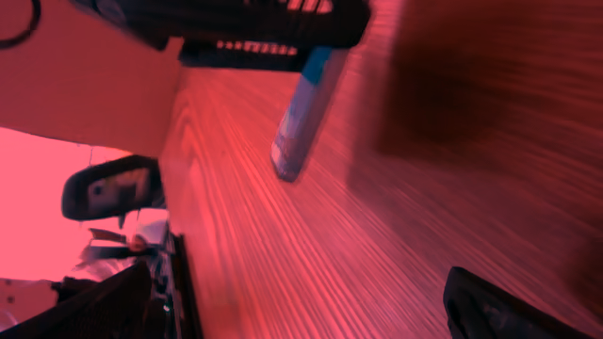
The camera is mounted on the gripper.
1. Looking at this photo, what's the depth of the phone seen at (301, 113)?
About 11.8cm from the camera.
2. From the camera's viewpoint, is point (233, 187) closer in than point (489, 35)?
Nope.
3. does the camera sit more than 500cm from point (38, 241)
Nope.
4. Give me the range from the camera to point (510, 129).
11.6cm, roughly.
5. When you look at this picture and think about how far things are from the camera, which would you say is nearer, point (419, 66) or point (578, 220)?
It's point (578, 220).
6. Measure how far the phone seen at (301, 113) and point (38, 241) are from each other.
Roughly 319.5cm.
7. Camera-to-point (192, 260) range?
Roughly 44.0cm from the viewpoint.
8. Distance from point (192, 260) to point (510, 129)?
approx 42.6cm
